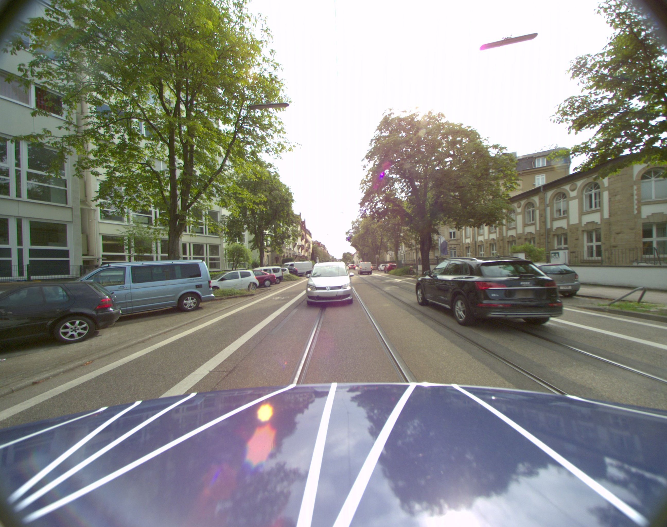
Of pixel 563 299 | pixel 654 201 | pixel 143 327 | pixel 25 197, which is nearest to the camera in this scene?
pixel 563 299

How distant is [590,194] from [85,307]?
28909 millimetres

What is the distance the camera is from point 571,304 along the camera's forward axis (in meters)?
3.60

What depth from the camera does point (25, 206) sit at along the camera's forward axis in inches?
435

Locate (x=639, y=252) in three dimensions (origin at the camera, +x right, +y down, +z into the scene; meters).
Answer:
(23.08, -1.06, 17.75)

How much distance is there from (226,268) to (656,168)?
3447 cm

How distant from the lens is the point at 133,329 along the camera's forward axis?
6993 millimetres

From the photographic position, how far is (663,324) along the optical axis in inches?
223

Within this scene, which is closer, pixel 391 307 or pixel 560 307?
pixel 560 307

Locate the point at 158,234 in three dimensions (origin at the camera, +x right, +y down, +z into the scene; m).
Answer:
(-12.92, -2.34, 17.14)

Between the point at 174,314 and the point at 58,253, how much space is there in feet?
29.0

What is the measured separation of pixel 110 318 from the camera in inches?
228

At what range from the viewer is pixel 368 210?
29411 millimetres

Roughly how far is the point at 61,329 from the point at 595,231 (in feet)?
93.3

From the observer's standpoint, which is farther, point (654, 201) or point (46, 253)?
point (654, 201)

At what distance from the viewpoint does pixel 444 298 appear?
6315 mm

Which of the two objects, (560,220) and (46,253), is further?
(560,220)

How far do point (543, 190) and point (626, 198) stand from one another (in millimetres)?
6078

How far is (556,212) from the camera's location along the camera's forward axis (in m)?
20.5

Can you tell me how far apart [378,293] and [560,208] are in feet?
63.8

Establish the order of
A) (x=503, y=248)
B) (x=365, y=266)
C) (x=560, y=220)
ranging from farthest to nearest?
(x=365, y=266) → (x=503, y=248) → (x=560, y=220)

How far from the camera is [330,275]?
1171 cm

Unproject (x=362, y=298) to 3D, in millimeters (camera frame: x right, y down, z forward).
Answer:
(1323, 1546, 11333)
